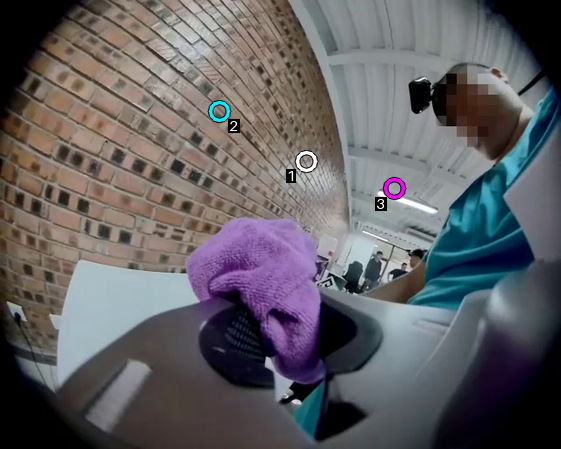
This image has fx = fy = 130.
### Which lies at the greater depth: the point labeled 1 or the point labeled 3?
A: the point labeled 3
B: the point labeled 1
A

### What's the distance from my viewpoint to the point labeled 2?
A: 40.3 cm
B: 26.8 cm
A

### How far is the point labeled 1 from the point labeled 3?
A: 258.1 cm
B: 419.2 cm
A

